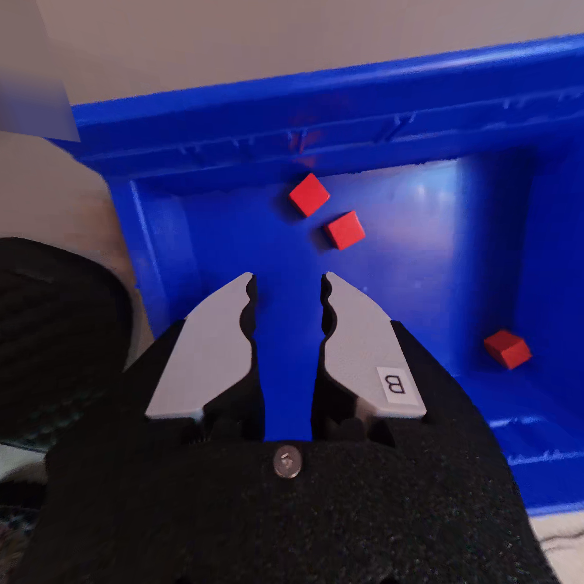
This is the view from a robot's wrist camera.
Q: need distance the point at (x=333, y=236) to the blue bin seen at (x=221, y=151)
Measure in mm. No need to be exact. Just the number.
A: 89
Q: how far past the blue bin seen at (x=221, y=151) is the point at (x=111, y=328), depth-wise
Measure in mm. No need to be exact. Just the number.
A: 77
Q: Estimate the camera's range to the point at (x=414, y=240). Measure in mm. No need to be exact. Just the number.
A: 193
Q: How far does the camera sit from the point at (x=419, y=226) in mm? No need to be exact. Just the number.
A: 191
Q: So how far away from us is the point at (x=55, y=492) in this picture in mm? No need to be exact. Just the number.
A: 48
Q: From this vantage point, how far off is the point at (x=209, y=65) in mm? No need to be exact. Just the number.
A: 161
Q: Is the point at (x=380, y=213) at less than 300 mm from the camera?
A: yes
